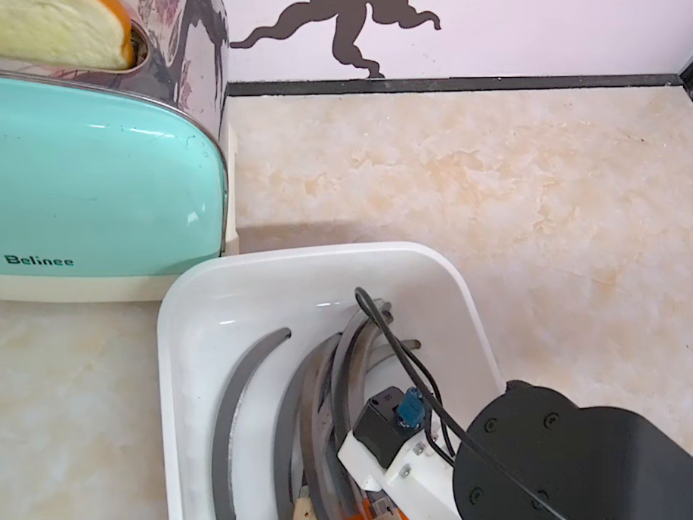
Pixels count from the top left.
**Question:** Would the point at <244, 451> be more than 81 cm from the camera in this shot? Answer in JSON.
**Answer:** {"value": false}

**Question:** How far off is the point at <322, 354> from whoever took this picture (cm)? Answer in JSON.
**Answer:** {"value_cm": 42.3}

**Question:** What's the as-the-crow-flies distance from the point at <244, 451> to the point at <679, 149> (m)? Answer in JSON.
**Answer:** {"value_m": 0.697}

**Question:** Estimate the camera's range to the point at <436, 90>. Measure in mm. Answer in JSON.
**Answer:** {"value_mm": 666}

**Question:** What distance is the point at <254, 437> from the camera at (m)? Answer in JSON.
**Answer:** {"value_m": 0.384}

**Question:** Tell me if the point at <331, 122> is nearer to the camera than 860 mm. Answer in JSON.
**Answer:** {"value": true}

